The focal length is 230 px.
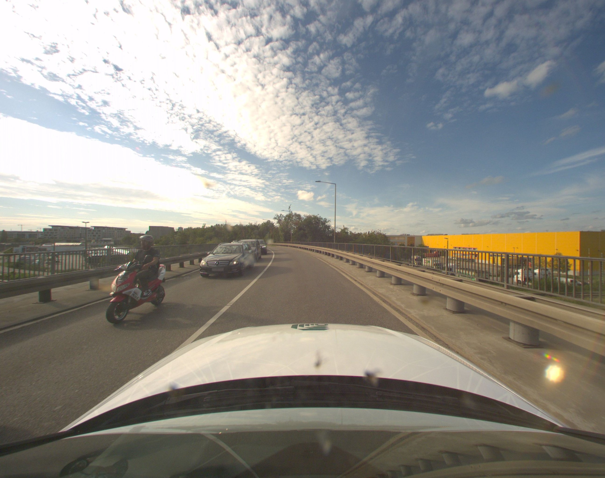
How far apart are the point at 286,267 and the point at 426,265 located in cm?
696

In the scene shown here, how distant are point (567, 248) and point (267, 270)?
10499 cm

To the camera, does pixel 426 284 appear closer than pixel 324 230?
Yes

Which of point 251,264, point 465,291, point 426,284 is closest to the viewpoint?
point 465,291

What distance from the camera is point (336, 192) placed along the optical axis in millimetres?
28688

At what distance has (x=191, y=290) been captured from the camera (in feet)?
23.4

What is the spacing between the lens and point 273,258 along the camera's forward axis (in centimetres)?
1816

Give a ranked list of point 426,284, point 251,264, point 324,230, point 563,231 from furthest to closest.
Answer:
point 563,231, point 324,230, point 251,264, point 426,284

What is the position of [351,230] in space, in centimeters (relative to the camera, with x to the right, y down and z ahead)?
(1516, -222, 7663)

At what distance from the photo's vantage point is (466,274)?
766cm

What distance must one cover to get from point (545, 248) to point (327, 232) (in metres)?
81.5

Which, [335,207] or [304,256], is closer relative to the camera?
[304,256]

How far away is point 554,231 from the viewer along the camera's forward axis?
76.5 metres

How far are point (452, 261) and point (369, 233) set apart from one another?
2479 inches

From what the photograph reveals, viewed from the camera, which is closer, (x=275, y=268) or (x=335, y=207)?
(x=275, y=268)

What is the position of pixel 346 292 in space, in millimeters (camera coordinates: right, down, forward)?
(1133, 1538, 6436)

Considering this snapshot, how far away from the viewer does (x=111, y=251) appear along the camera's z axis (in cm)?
1093

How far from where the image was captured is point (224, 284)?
839 centimetres

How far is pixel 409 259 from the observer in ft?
37.8

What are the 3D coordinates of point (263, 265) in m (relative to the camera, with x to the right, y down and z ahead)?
(-2.62, 1.66, 13.89)

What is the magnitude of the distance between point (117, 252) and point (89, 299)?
6439mm

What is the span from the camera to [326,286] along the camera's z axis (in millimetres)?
7143

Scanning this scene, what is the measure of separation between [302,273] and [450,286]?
6.58 metres
